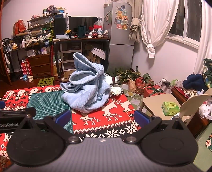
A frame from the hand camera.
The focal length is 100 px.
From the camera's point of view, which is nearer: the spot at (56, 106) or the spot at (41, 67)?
the spot at (56, 106)
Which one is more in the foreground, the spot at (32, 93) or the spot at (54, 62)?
the spot at (32, 93)
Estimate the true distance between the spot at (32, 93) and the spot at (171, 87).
about 154.4 cm
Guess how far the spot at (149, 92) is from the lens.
about 129.7 cm
